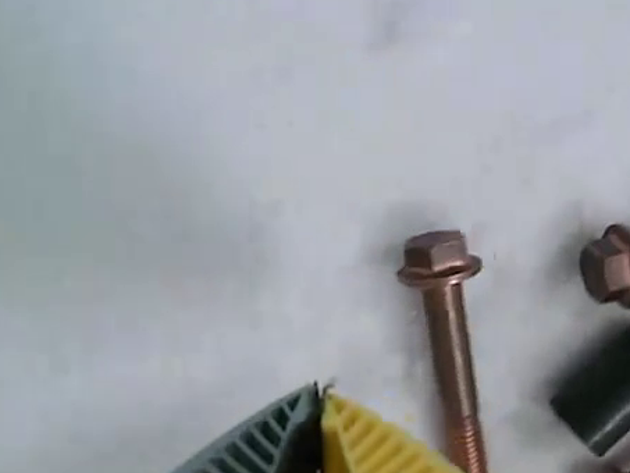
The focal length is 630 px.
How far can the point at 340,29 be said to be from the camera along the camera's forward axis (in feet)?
0.52

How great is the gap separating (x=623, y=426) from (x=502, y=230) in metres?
0.06

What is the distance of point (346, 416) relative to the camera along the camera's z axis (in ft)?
0.37

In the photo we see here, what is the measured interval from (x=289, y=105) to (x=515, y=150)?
0.06m

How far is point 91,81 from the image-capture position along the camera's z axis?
0.17m

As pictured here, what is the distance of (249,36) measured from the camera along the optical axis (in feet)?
0.53

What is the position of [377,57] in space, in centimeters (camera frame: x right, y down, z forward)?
(1.6, -4.5, 15.9)

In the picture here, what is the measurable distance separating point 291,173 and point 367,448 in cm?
8.1

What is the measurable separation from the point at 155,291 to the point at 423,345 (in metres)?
0.07

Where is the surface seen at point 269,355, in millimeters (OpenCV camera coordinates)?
(-13, 33, 172)

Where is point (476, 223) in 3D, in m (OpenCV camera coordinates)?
(0.042, -0.004, 0.163)

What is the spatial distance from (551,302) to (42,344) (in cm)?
13.8

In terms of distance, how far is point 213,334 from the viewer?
6.75 inches

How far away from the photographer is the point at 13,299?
0.17 m

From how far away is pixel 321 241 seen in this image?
166 mm

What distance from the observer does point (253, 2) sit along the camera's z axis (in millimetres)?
160

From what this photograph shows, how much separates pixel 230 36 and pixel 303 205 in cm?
4.5

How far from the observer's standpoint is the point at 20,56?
0.17 meters
